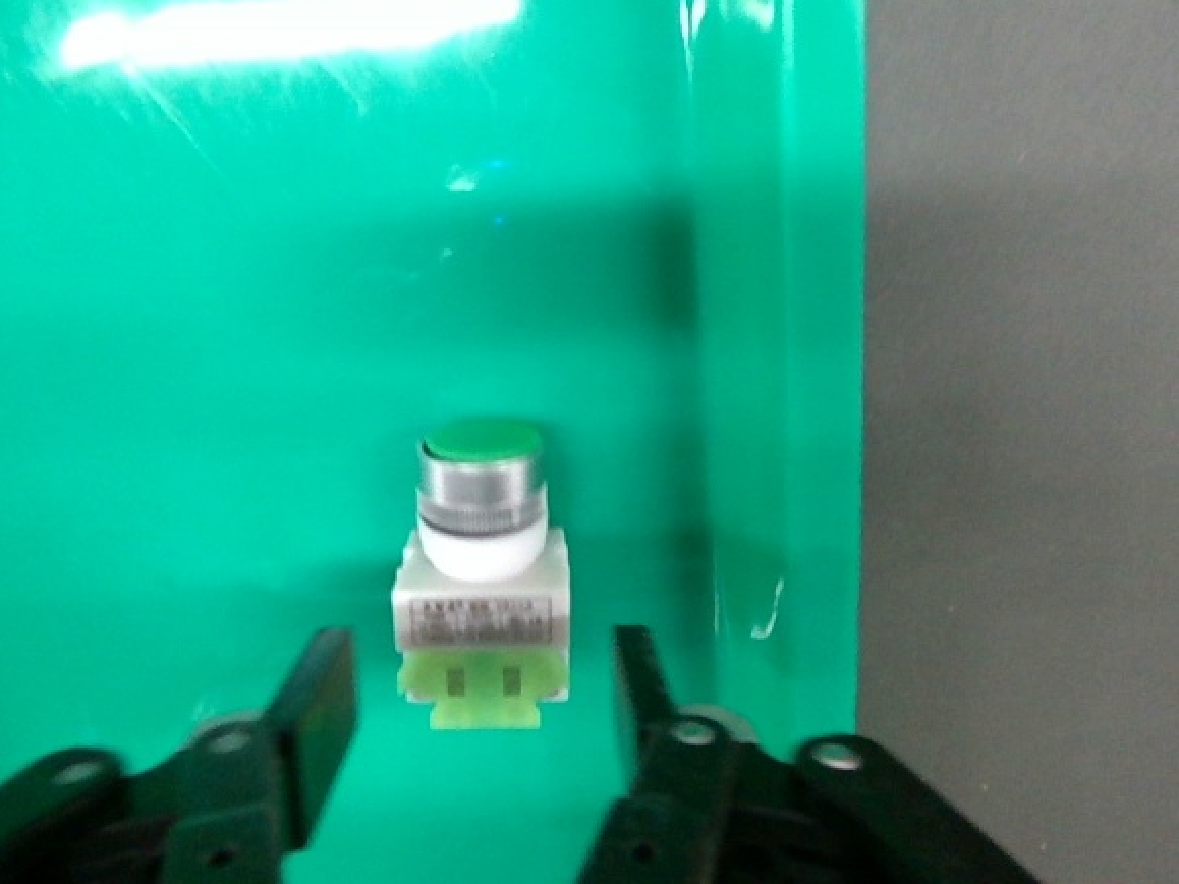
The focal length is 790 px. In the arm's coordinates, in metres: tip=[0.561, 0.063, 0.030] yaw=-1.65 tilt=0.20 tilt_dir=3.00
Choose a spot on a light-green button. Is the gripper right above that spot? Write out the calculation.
Light-green button: pixel (477, 555)
Where the gripper would land: (486, 681)
Gap right in the picture ≈ 0.000 m
Gap up in the picture ≈ 0.029 m
Picture right, in the arm's axes = (cos(yaw), sin(yaw)) = (cos(-1.65), sin(-1.65)) = (-0.079, -0.997)
Picture up, in the arm's axes = (-sin(yaw), cos(yaw)) = (0.997, -0.079)
Move = gap right * picture right + gap up * picture up = 0.000 * (-0.079, -0.997) + 0.029 * (0.997, -0.079) = (0.029, -0.002) m
Goal = tip + move = (0.561, 0.063) + (0.029, -0.002) = (0.590, 0.061) m
Distance to move = sqrt(0.029^2 + (-0.002)^2) = 0.029 m
Lined up (within 0.02 m)? 0.029 >= 0.02, so no
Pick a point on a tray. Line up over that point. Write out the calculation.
Tray: pixel (182, 312)
Where the gripper would land: (486, 681)
Gap right in the picture ≈ -0.065 m
Gap up in the picture ≈ 0.078 m
Picture right, in the arm's axes = (cos(yaw), sin(yaw)) = (cos(-1.65), sin(-1.65)) = (-0.079, -0.997)
Picture up, in the arm's axes = (-sin(yaw), cos(yaw)) = (0.997, -0.079)
Move = gap right * picture right + gap up * picture up = -0.065 * (-0.079, -0.997) + 0.078 * (0.997, -0.079) = (0.083, 0.059) m
Goal = tip + move = (0.561, 0.063) + (0.083, 0.059) = (0.644, 0.122) m
Distance to move = sqrt(0.083^2 + 0.059^2) = 0.102 m
Lined up already (within 0.02 m)? 0.102 >= 0.02, so no
